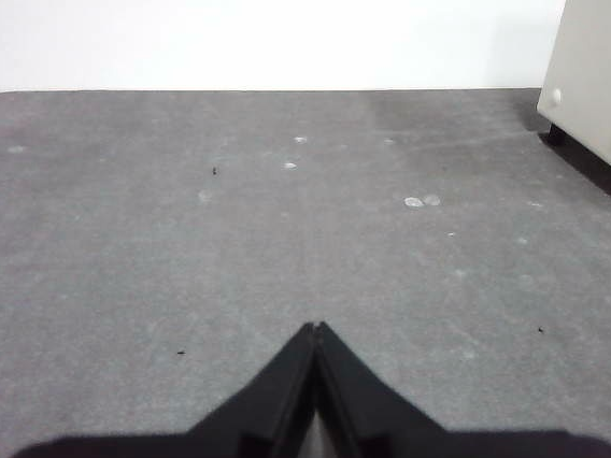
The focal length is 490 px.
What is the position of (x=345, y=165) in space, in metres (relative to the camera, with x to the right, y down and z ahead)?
(0.042, -0.066, 0.505)

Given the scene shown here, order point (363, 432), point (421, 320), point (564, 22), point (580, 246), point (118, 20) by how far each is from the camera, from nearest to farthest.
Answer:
point (363, 432)
point (421, 320)
point (580, 246)
point (564, 22)
point (118, 20)

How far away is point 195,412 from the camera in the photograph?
0.249 meters

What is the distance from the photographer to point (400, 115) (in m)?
0.637

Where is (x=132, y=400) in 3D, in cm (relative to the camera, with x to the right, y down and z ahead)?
(-8.9, 8.9, 25.4)

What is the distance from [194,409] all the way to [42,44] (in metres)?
0.610

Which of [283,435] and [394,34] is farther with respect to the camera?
[394,34]

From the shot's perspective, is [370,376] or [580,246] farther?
[580,246]

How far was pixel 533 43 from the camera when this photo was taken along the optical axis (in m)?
0.724

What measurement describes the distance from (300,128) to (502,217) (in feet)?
0.886

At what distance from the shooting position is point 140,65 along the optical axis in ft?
2.268

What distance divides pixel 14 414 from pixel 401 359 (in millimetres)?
205

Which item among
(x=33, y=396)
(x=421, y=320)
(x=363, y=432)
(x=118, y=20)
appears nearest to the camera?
(x=363, y=432)

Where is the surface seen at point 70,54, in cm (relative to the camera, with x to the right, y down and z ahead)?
(-31.7, -23.6, 67.5)

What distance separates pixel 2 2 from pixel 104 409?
0.611 metres

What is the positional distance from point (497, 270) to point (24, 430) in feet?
1.007

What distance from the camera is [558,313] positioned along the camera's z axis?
12.40 inches

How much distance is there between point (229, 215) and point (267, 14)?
379 mm

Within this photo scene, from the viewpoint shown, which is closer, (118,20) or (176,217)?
(176,217)

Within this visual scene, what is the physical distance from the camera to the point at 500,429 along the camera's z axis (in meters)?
0.241

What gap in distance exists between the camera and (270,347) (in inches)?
11.28

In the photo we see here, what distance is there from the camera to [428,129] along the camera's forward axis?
23.32 inches

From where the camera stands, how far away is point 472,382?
26.7 centimetres
